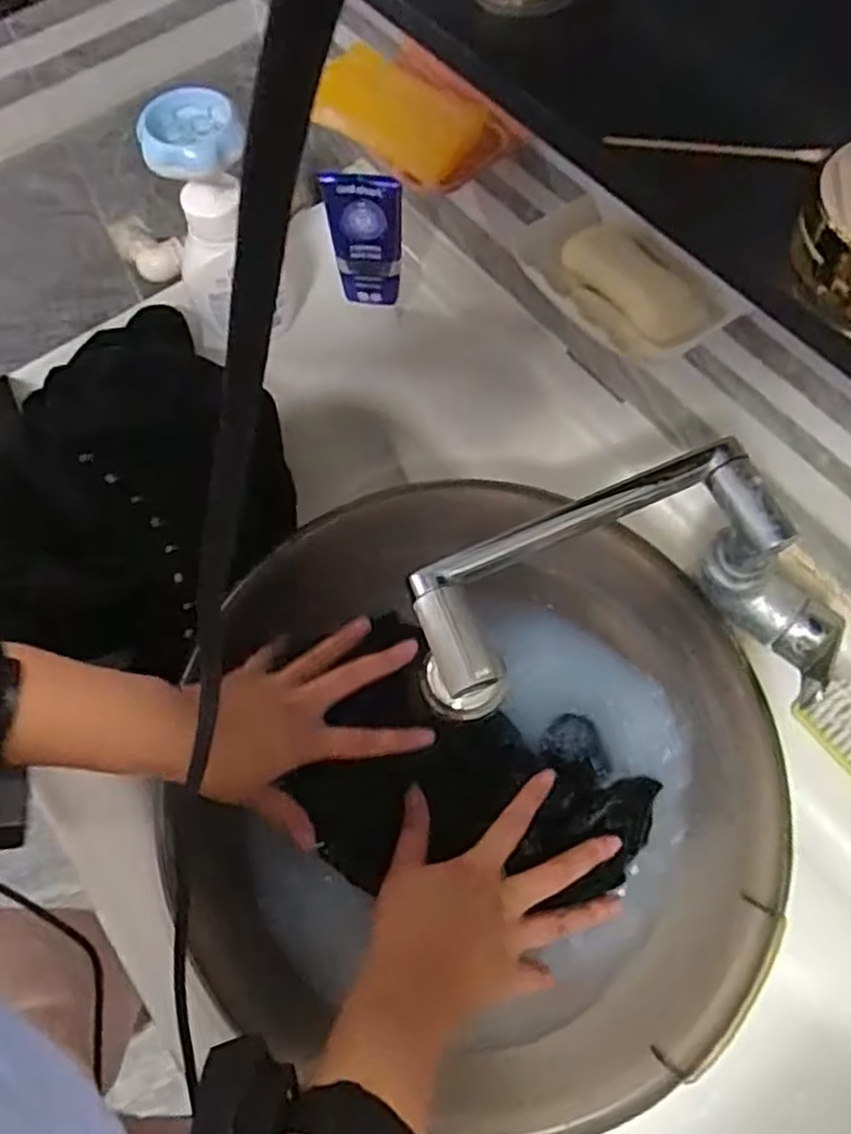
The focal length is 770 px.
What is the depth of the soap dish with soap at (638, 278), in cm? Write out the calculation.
Endpoints: (539, 219), (698, 345)
Real size ~ 12.3 cm
Apparent size = sqrt((698 - 539)**2 + (345 - 219)**2) = 203 px
Depth = focal length * real size / apparent size = 770 * 12.3 / 203 = 46.7 cm
